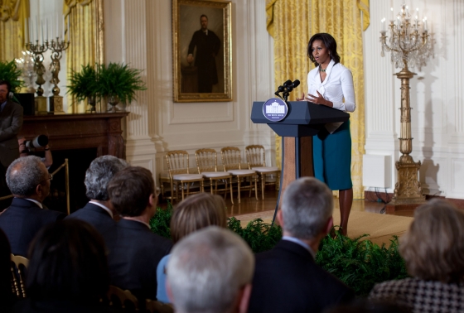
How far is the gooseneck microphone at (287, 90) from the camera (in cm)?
491.0
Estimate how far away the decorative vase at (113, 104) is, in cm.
871.1
